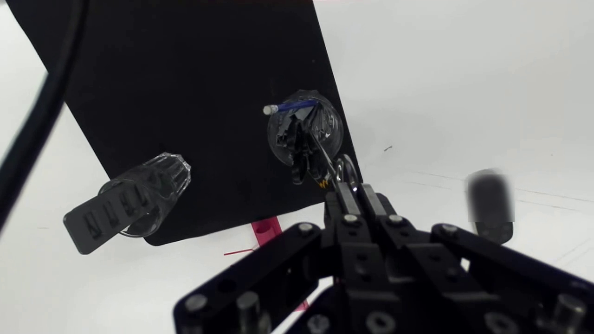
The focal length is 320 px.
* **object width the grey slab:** 5 cm
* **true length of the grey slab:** 8 cm
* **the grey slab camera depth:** 36 cm
